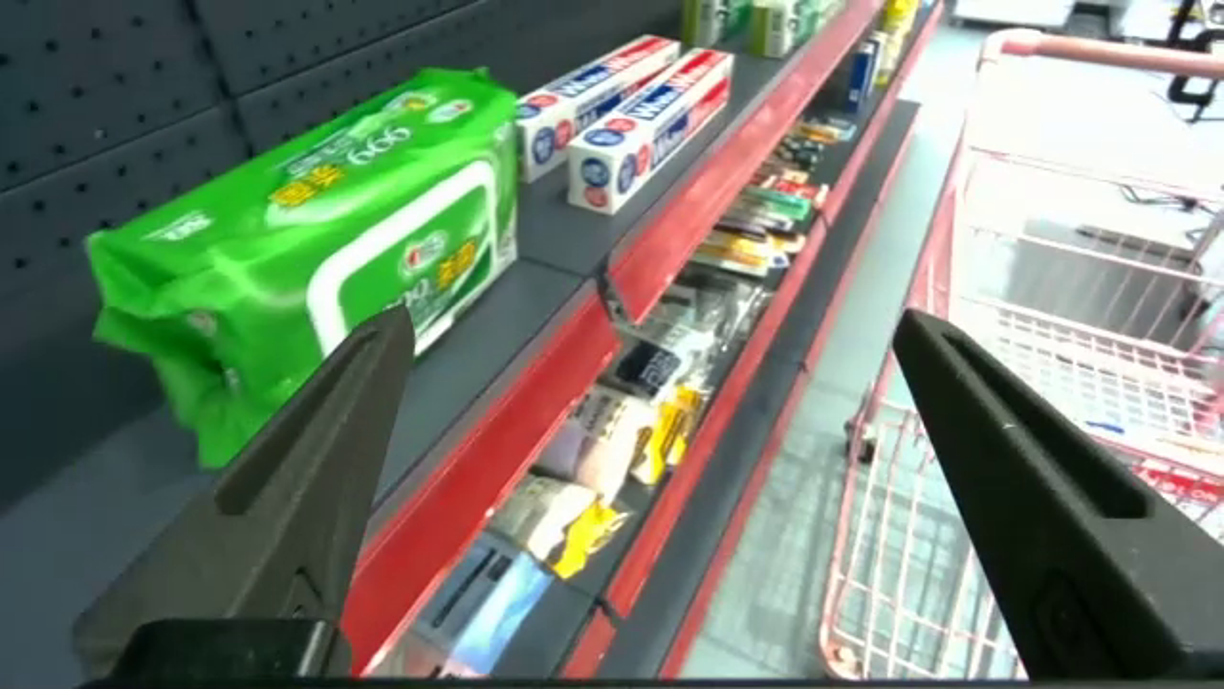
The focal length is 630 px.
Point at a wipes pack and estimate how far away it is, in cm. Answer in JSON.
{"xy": [314, 249], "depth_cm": 23.8}
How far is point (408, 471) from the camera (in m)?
0.277
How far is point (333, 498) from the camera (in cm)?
9.2
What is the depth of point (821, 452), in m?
1.425
